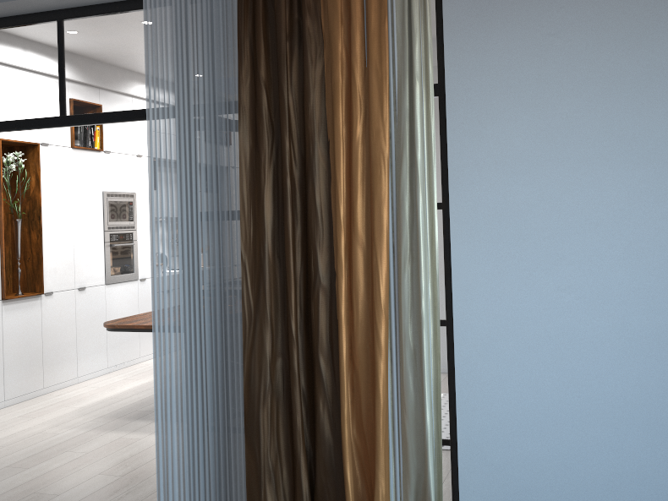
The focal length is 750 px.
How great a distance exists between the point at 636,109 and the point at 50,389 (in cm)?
629

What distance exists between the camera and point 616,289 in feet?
9.31

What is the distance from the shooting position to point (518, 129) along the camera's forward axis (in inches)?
115

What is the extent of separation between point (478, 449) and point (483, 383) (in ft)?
0.88

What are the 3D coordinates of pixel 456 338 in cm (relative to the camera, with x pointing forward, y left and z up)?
(306, -50, -36)

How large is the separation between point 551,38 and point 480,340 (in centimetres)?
123

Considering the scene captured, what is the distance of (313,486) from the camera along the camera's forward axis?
3204 mm

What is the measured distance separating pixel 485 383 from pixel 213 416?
4.01ft

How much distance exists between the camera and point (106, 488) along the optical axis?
4626 millimetres

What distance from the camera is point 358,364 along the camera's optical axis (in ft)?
10.1

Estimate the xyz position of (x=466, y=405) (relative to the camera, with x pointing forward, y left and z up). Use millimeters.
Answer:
(3057, -537, -626)

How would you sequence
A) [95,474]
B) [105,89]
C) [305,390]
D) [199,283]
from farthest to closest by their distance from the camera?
[95,474] > [105,89] > [199,283] > [305,390]

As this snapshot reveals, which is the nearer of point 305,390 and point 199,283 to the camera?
point 305,390

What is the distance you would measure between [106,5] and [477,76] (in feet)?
6.51

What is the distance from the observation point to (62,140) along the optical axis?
24.7 ft

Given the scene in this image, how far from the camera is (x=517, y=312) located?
297cm

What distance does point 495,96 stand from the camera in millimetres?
2952

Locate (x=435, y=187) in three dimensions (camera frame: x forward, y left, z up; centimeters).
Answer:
(299, -41, 25)

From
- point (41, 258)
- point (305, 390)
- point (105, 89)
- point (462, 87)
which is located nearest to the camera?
point (462, 87)

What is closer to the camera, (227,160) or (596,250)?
(596,250)

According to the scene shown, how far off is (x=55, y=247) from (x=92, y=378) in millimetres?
1468

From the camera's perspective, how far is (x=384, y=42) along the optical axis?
3005 mm

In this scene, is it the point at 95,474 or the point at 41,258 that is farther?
the point at 41,258
